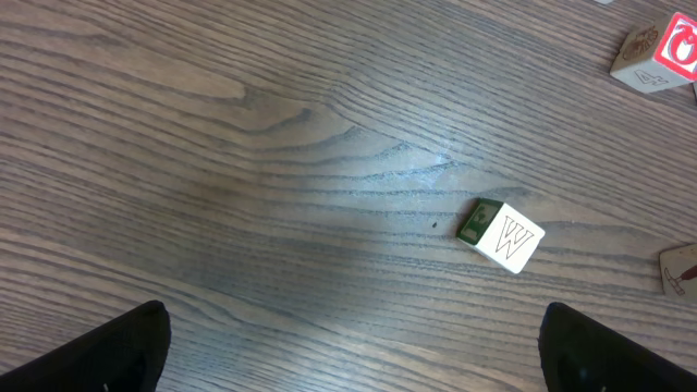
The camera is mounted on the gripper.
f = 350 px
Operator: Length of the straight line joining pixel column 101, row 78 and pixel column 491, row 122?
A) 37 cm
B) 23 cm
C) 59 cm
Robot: B) 23 cm
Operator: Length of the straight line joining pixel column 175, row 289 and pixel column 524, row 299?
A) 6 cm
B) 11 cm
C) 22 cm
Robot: C) 22 cm
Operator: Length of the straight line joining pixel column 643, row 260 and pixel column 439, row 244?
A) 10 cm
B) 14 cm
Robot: B) 14 cm
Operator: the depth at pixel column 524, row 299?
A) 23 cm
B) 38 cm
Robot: A) 23 cm
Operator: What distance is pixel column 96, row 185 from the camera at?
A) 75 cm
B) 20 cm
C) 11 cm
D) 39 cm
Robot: B) 20 cm
